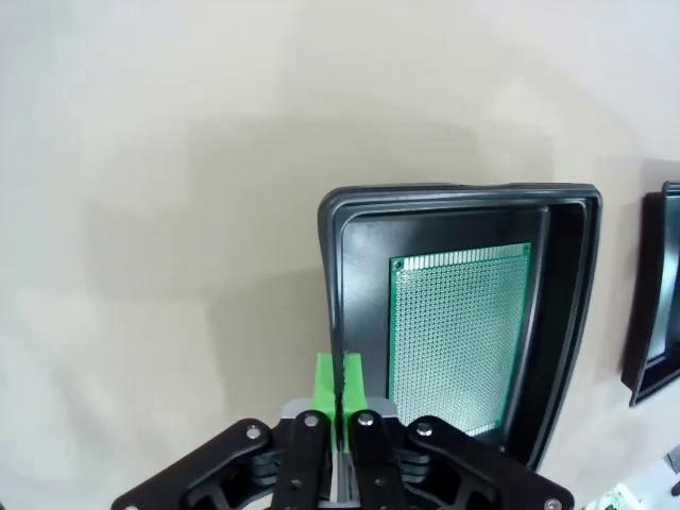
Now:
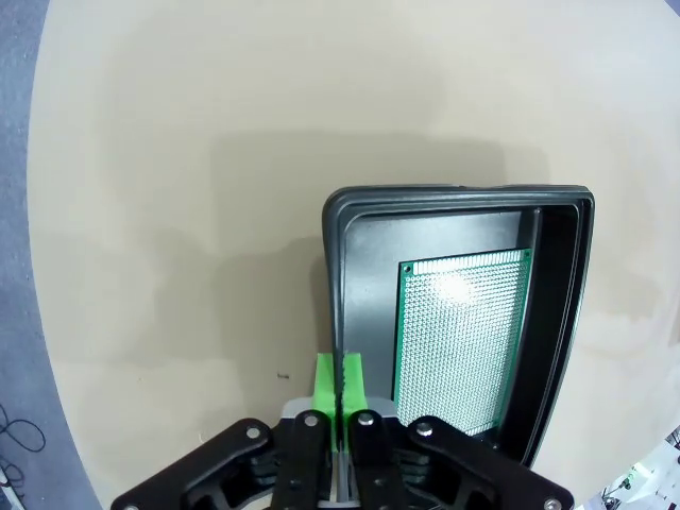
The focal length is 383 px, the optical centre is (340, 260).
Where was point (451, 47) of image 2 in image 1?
[29, 141]
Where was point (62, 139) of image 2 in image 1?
out of view
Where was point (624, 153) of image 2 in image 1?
[316, 154]
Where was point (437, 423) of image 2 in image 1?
on the gripper
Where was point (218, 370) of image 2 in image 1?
out of view
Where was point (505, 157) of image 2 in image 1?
[88, 223]
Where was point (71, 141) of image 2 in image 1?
out of view
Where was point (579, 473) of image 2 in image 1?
out of view
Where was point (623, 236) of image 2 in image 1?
hidden
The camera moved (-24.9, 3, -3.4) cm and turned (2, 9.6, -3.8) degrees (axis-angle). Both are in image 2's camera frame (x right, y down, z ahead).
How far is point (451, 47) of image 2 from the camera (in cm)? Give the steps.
In image 1: (29, 141)
Lens distortion: too large to triangulate
Depth by eye ≈ 16.2 cm
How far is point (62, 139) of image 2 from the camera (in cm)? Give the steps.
In image 1: out of view, so can't triangulate
Depth by eye ≈ 12.0 cm
